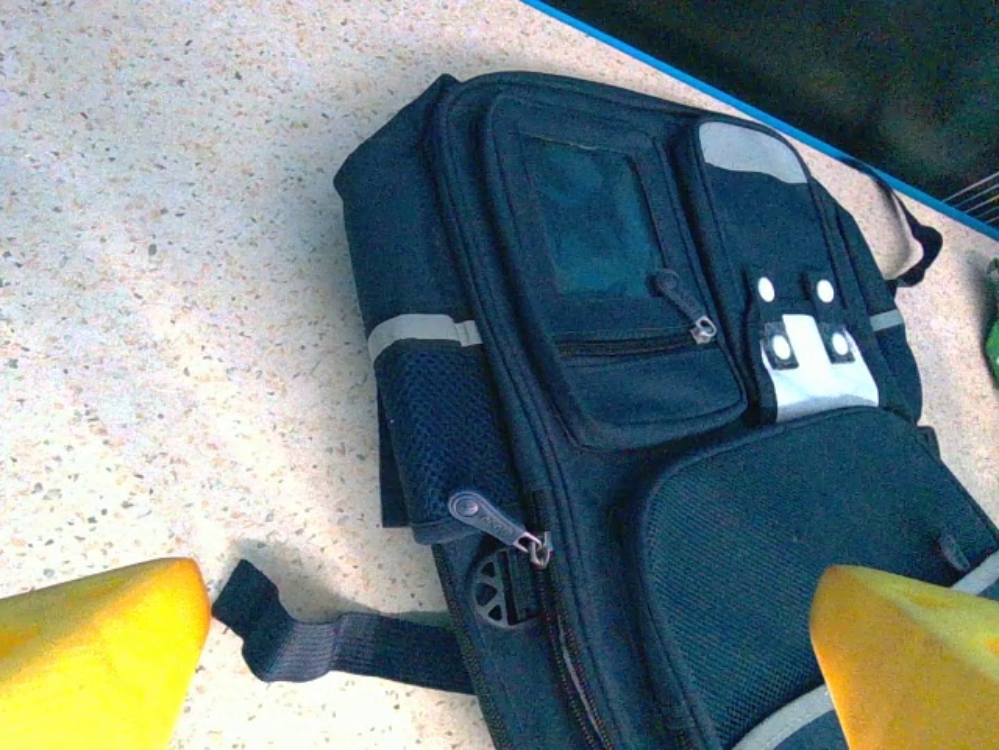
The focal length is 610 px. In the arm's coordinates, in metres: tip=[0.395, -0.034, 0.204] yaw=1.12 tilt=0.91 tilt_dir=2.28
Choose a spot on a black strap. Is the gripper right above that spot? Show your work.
Black strap: at (336, 641)
Where the gripper would land: (302, 588)
Gap right in the image: about 0.013 m
Gap up in the image: about -0.020 m
Image right, in the arm's axes = (cos(yaw), sin(yaw)) = (cos(1.12), sin(1.12)) = (0.436, 0.900)
Image up, in the arm's axes = (-sin(yaw), cos(yaw)) = (-0.900, 0.436)
Move = gap right * image right + gap up * image up = 0.013 * (0.436, 0.900) + (-0.020) * (-0.900, 0.436) = (0.024, 0.003) m
Target = tip + move = (0.395, -0.034) + (0.024, 0.003) = (0.419, -0.031) m
Length of the move = sqrt(0.024^2 + 0.003^2) = 0.024 m
Lined up (within 0.02 m)? 0.024 >= 0.02, so no
